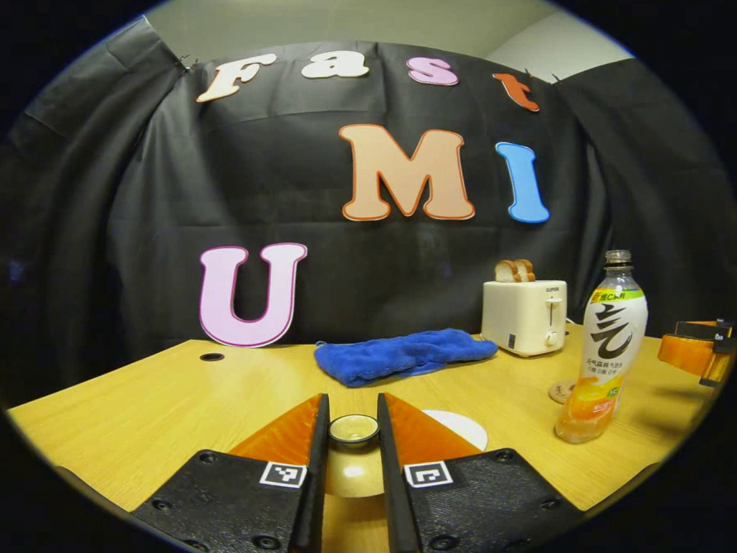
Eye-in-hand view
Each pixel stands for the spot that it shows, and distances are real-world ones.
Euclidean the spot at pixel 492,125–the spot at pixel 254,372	100 cm.
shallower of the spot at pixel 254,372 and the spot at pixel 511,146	The spot at pixel 254,372.
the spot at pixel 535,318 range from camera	39 cm.
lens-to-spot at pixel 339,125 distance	63 cm.
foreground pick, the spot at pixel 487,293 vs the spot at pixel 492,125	The spot at pixel 487,293.
